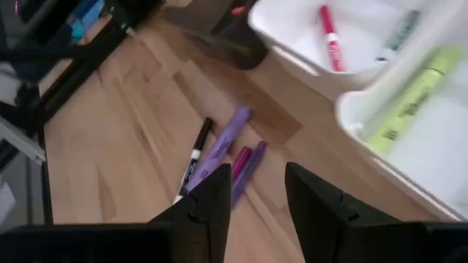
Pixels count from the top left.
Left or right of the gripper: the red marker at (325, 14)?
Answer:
From what I can see, right.
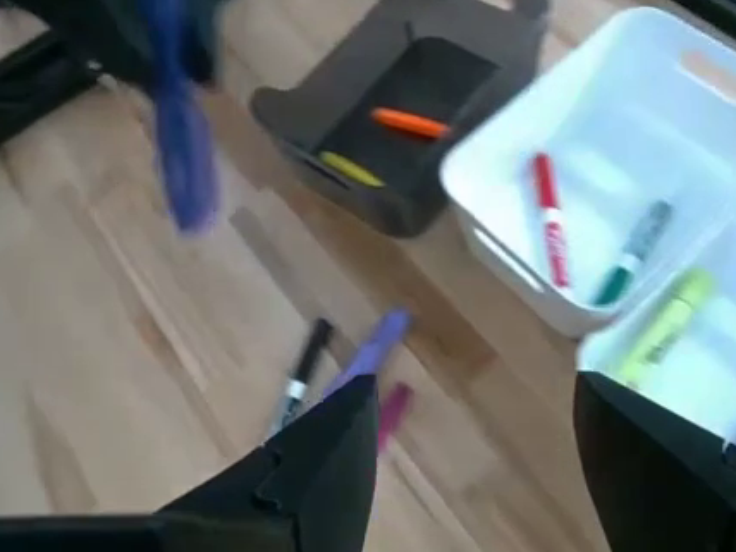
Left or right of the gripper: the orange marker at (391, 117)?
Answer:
From what I can see, left.
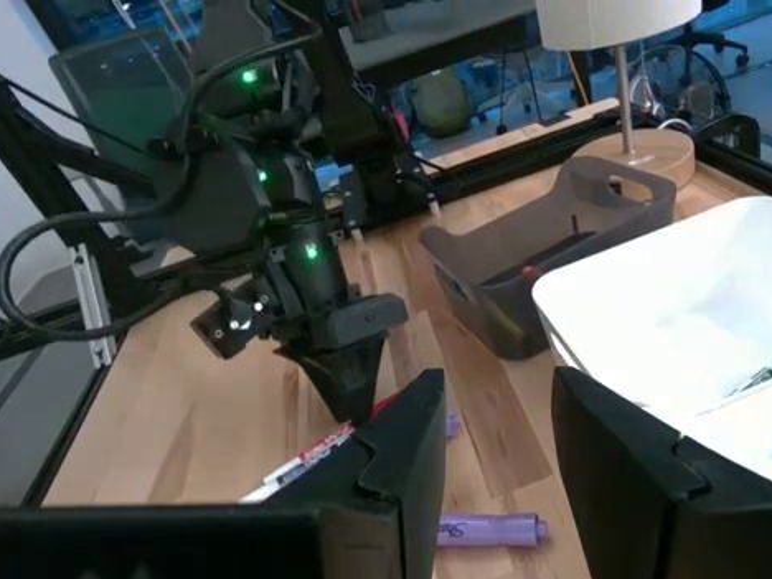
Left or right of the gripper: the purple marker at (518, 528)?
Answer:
From what I can see, right.
